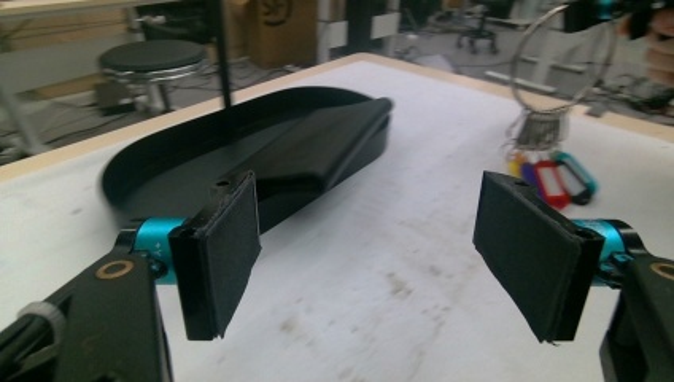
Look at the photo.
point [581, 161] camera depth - 373 mm.
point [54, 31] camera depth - 1402 mm.
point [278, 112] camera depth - 428 mm.
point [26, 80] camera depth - 1353 mm.
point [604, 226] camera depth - 79 mm.
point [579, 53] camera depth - 2847 mm.
